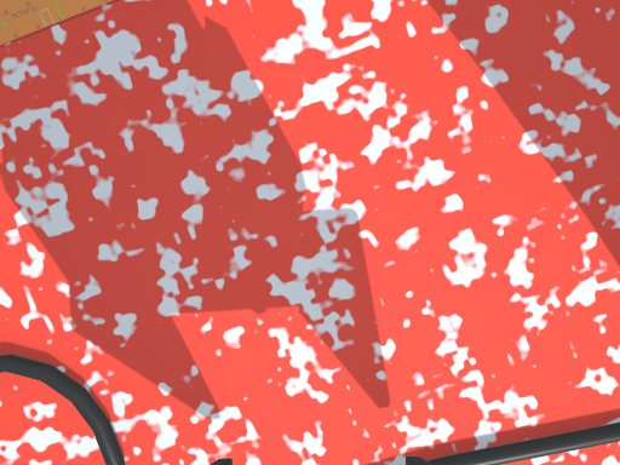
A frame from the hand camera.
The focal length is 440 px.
How far forward of the tool tip is point (538, 323), along the tool axis? Tell me briefly.
=> 1.7cm.
Break down the path from the hand to point (385, 118) into its three gripper-frame parts. Tell me briefly.
=> To get to point (385, 118): 2.3cm right, 11.2cm up and 1.5cm forward.
Is moving up or moving down in the wrist cam view what aims the gripper at point (538, 323)? Tell me briefly.
=> Up, in its own frame.
Distance the end effector must still advance to draw even with point (122, 449)? Tell me briefly.
=> Roughly 1.1cm ahead of the tips.
What side-to-side motion aligns the claw with point (122, 449)? Tell me briefly.
=> Just about 6.8cm left.
